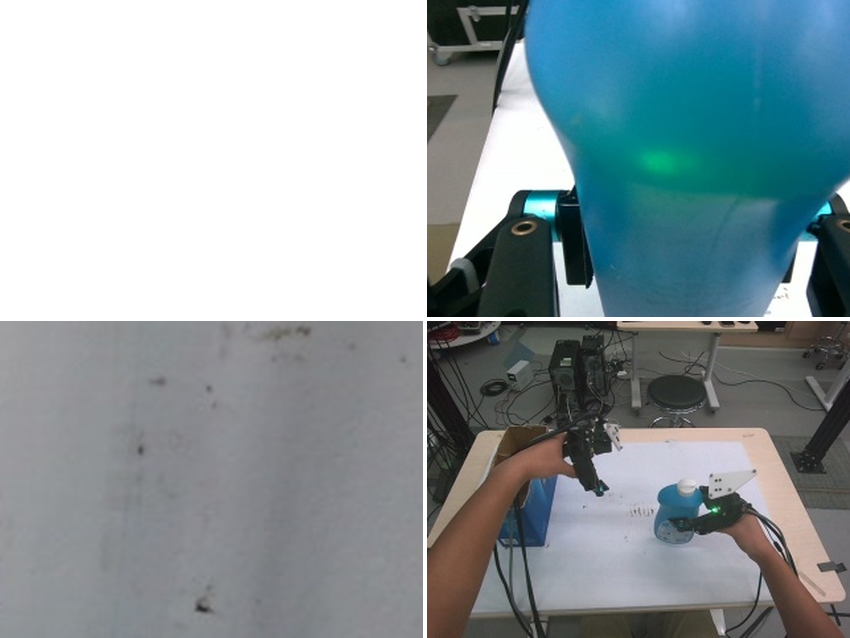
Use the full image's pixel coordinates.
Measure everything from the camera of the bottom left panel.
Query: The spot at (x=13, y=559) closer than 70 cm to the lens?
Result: yes
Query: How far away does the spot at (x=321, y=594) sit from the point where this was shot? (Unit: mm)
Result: Somewhere near 279 mm.
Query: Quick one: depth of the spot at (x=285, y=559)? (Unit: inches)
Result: Close to 11.1 in.
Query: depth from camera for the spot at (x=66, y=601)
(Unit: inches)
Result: I'd estimate 11.8 in.
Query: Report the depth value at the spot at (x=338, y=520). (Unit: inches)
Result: Its depth is about 10.9 in.
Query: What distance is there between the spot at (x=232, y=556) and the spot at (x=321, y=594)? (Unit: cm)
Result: Looks like 4.2 cm.
